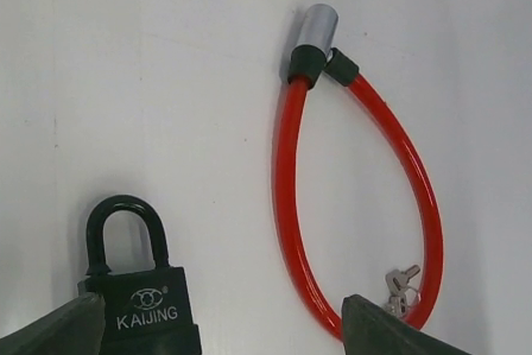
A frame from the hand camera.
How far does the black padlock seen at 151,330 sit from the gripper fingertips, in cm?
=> 8.4 cm
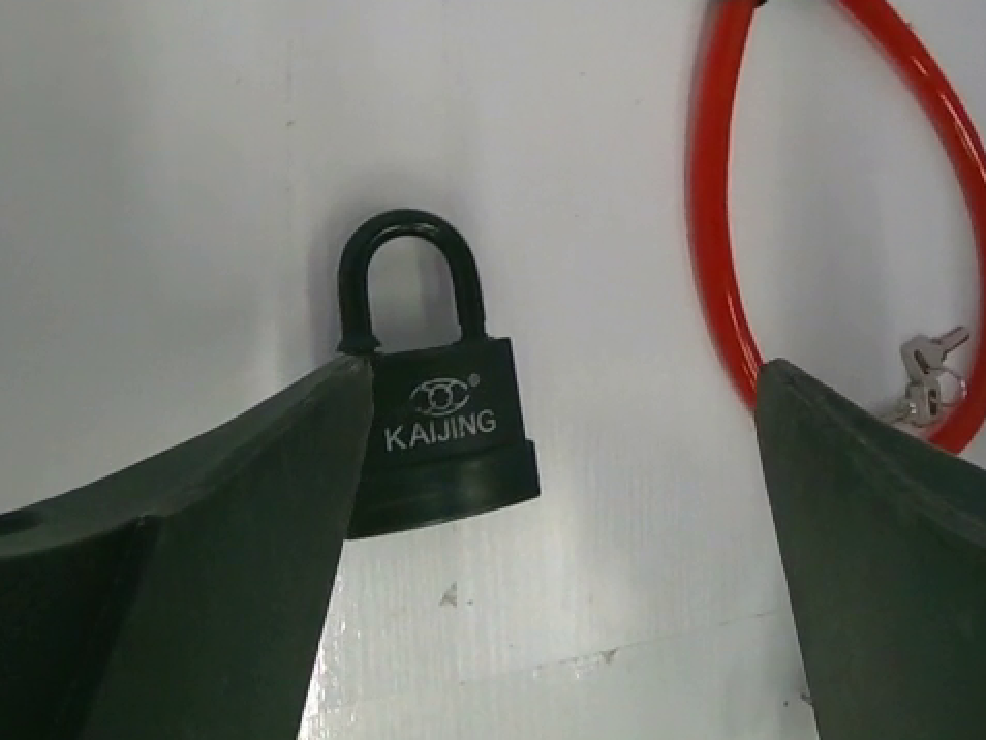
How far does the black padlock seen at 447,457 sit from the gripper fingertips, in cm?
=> 8.1 cm
